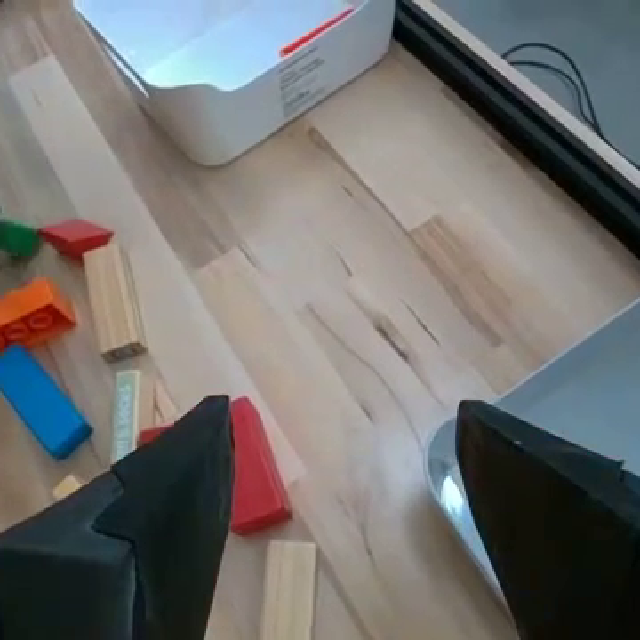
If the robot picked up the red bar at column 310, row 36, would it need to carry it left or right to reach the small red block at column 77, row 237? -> Left
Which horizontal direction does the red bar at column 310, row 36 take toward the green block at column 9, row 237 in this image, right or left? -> Left
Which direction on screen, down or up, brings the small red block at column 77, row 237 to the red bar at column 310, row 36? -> Up
